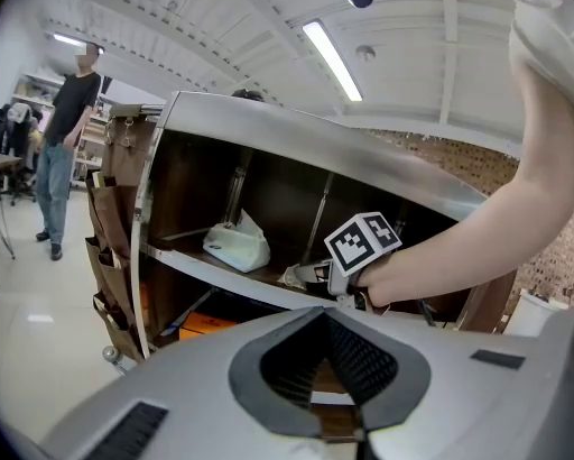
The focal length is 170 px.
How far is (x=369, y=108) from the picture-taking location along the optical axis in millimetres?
2133

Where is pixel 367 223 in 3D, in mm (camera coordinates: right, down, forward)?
(107, -8, 210)

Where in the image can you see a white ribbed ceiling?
(172, 19)

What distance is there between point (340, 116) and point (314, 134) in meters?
2.96

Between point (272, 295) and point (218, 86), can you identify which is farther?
point (218, 86)

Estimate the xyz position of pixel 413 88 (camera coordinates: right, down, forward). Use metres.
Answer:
(1.487, -1.774, 1.341)

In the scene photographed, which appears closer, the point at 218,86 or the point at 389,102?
the point at 389,102

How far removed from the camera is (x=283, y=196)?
0.66 m

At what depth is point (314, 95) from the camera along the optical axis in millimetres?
2363

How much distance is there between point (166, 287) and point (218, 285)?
8.33 inches

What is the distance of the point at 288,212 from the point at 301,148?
1.412ft

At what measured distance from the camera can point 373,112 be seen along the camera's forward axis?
2.10 meters

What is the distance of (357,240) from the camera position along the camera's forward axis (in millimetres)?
212

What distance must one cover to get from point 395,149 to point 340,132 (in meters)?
0.09

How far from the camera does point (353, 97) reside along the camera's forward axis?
5.374 ft

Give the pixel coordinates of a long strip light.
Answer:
(334,57)

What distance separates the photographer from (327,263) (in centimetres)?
26.6

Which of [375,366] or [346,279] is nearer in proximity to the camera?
[375,366]

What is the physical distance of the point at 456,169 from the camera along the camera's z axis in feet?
4.60
